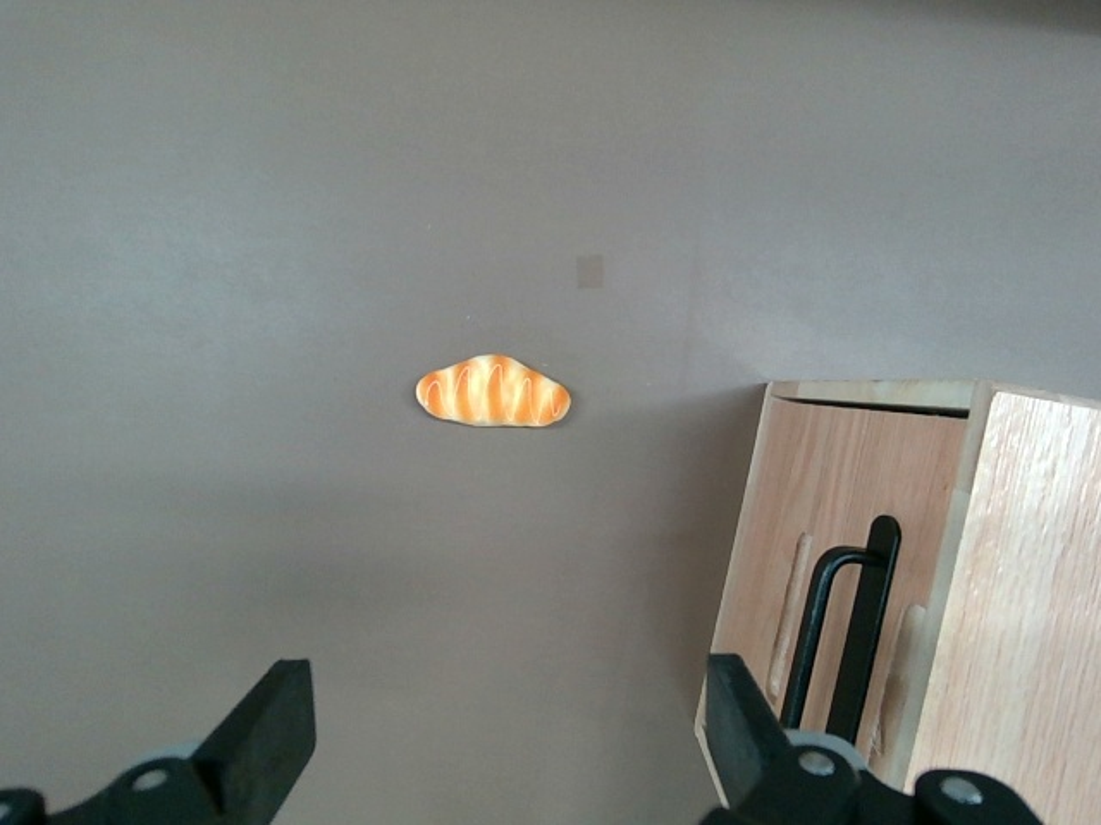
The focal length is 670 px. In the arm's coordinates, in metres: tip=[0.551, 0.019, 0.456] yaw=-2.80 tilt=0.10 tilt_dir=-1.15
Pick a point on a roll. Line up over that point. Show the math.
Roll: pixel (492, 392)
Going straight down, the gripper lands at: (544, 445)
Error right in the picture ≈ -0.044 m
Error up in the picture ≈ 0.050 m
Picture right, in the arm's axes = (cos(yaw), sin(yaw)) = (cos(-2.80), sin(-2.80)) = (-0.942, -0.335)
Picture up, in the arm's axes = (-sin(yaw), cos(yaw)) = (0.335, -0.942)
Move = error right * picture right + error up * picture up = -0.044 * (-0.942, -0.335) + 0.050 * (0.335, -0.942) = (0.058, -0.032) m
Target = tip + move = (0.551, 0.019) + (0.058, -0.032) = (0.609, -0.013) m
Length of the move = sqrt(0.058^2 + (-0.032)^2) = 0.066 m
Lined up already (within 0.02 m)? 0.066 >= 0.02, so no
